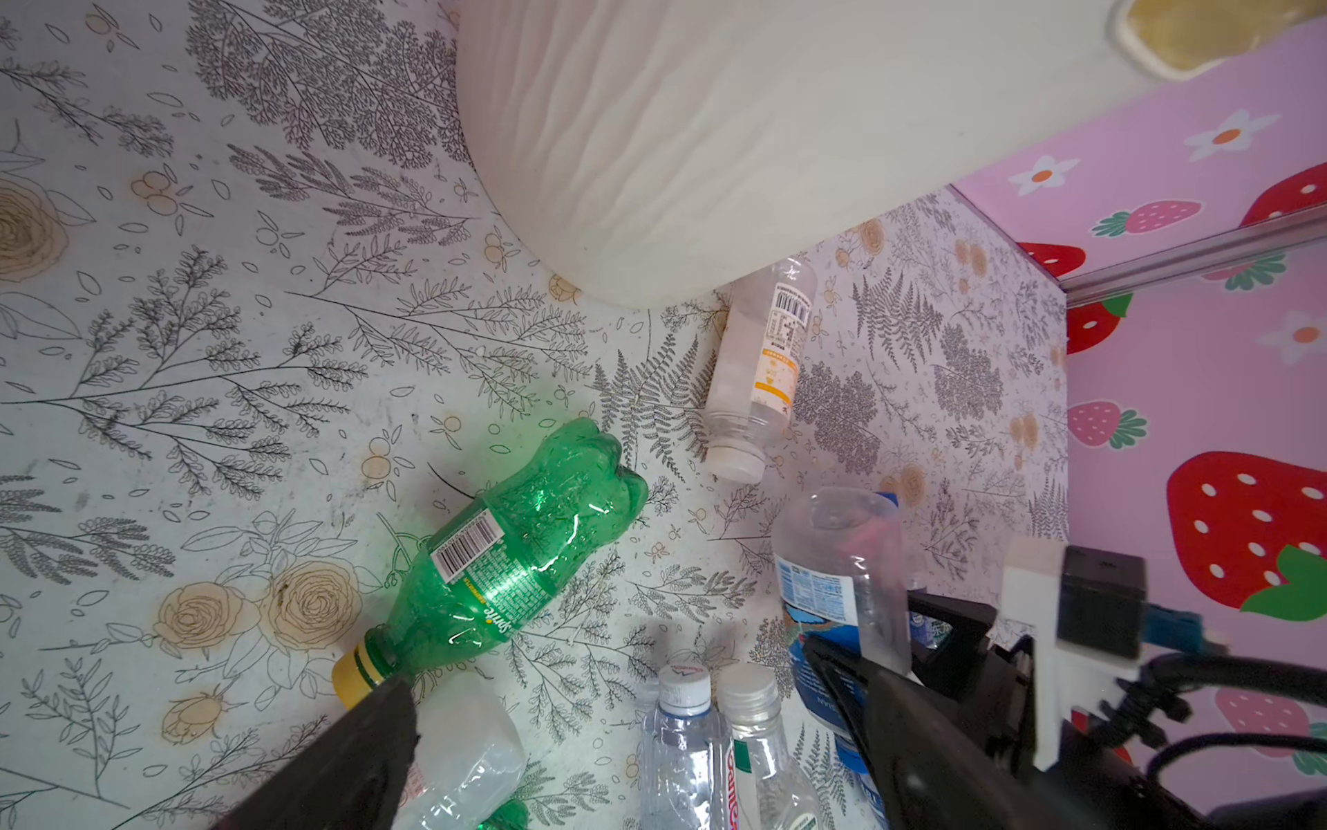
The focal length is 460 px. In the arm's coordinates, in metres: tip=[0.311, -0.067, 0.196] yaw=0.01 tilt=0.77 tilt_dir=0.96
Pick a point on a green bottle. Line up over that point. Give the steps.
Green bottle: pixel (491, 568)
Where the gripper would land: (496, 596)
Gap right in the picture ≈ -0.003 m
Gap up in the picture ≈ 0.012 m
Picture right, in the arm's axes = (cos(yaw), sin(yaw)) = (cos(0.01), sin(0.01)) = (1.000, 0.010)
Picture up, in the arm's axes = (-sin(yaw), cos(yaw)) = (-0.010, 1.000)
Move = gap right × picture right + gap up × picture up = -0.003 × (1.000, 0.010) + 0.012 × (-0.010, 1.000) = (-0.003, 0.012) m
Goal = tip + move = (0.311, -0.067) + (-0.003, 0.012) = (0.308, -0.055) m
Distance to move = √((-0.003)² + 0.012²) = 0.012 m
Lined up before moving (within 0.02 m)? 0.012 < 0.02, so yes
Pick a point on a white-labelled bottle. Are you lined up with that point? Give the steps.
White-labelled bottle: pixel (757, 367)
Where the gripper would land: (496, 596)
Gap right in the picture ≈ 0.165 m
Gap up in the picture ≈ 0.121 m
Picture right, in the arm's axes = (cos(yaw), sin(yaw)) = (cos(0.01), sin(0.01)) = (1.000, 0.010)
Picture up, in the arm's axes = (-sin(yaw), cos(yaw)) = (-0.010, 1.000)
Move = gap right × picture right + gap up × picture up = 0.165 × (1.000, 0.010) + 0.121 × (-0.010, 1.000) = (0.164, 0.123) m
Goal = tip + move = (0.311, -0.067) + (0.164, 0.123) = (0.475, 0.056) m
Distance to move = √(0.164² + 0.123²) = 0.205 m
Lined up (within 0.02 m)? 0.205 ≥ 0.02, so no
